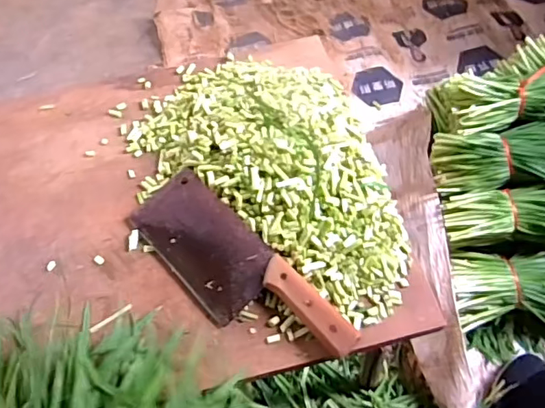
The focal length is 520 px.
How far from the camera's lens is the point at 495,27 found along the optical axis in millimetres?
1455

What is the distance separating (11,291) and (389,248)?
423 mm

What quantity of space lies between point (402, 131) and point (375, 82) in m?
0.288

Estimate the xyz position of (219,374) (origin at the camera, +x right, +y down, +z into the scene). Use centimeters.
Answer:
(-5.3, 17.0, 52.4)

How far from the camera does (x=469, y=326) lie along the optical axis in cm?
91.2

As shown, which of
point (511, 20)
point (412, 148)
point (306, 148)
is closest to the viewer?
point (306, 148)

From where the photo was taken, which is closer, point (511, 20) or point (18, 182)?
point (18, 182)

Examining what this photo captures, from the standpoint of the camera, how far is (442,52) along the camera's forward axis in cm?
143.3

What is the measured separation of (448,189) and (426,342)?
268 mm

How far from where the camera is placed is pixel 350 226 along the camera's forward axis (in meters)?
0.580

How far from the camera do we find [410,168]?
1031mm

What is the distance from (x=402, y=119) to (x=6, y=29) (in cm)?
119.4

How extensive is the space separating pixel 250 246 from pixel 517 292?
0.533 metres

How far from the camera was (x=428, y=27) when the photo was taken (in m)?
1.460

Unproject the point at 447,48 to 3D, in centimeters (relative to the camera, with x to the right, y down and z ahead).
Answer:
(48.7, -43.2, 143.1)

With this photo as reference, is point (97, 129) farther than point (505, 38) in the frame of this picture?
No

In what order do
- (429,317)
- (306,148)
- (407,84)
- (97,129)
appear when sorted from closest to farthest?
(429,317) < (306,148) < (97,129) < (407,84)

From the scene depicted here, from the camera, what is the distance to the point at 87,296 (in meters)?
0.579

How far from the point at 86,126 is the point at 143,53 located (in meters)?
0.789

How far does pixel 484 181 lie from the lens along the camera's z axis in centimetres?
90.5

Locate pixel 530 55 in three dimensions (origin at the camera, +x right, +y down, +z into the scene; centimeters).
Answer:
(49.8, -28.7, 99.2)

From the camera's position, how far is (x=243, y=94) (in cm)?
69.0

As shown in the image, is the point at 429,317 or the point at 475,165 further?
the point at 475,165
